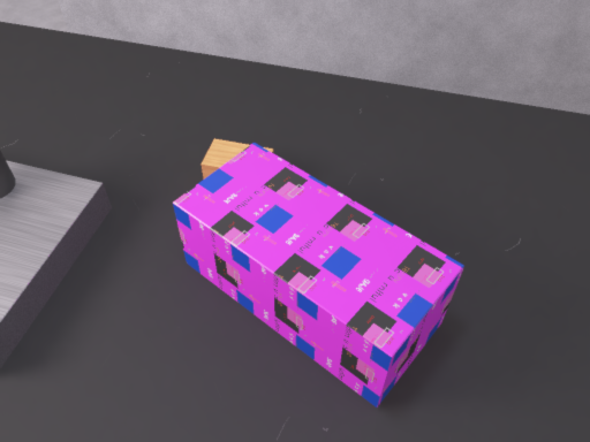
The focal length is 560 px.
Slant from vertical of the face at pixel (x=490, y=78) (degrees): 0 degrees
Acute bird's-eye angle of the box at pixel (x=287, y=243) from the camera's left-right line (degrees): 40 degrees
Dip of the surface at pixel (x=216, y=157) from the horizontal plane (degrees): 0 degrees
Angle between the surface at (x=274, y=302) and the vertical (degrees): 0 degrees
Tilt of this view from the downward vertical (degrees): 41 degrees
